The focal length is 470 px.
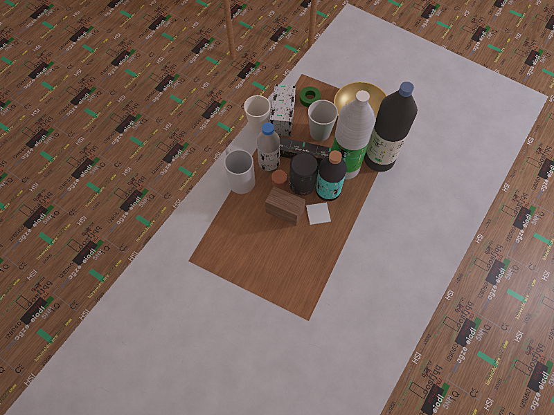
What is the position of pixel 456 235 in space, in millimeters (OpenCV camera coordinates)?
(472, 74, 1222)

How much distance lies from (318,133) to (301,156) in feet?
0.462

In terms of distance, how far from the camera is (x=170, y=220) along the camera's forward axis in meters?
1.242

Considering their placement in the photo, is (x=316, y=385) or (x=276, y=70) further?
(x=276, y=70)

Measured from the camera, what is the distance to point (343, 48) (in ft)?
4.888

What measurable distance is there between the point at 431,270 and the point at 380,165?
307 millimetres

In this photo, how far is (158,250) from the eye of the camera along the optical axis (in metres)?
1.207

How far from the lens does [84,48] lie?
2314mm

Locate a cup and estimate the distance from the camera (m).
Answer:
[257,109], 1.341 m

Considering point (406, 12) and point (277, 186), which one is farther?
point (406, 12)

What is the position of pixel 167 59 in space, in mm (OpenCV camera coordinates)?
(-539, -729, 2285)

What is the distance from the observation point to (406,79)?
1.436m

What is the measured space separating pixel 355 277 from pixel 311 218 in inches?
7.55

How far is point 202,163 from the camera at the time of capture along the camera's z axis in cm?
203.9

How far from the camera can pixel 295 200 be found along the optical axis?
3.900 ft

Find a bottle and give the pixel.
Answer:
(331, 176)

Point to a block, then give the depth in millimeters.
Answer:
(284,205), 1183 millimeters

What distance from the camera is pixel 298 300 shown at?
1.151 metres

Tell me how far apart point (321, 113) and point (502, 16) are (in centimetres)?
165.6

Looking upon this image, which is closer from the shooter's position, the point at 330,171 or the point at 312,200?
the point at 330,171
